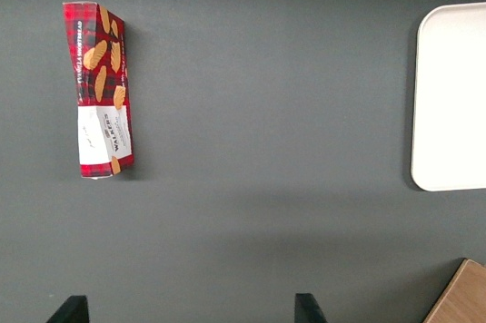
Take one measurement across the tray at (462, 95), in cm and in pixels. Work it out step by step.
Real span ≈ 26.7 cm
Opposite edges: (456, 4), (456, 190)
Apparent span = 190 - 4 = 186 px
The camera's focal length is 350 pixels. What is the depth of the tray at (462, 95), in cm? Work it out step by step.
Distance from the camera = focal length · real span / apparent span = 350 · 26.7 / 186 = 50.2 cm
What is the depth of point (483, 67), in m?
0.503
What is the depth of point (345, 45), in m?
0.505
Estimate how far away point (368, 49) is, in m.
0.505
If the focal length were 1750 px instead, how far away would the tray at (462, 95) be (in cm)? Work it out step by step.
Distance from the camera = focal length · real span / apparent span = 1750 · 26.7 / 186 = 251.2 cm
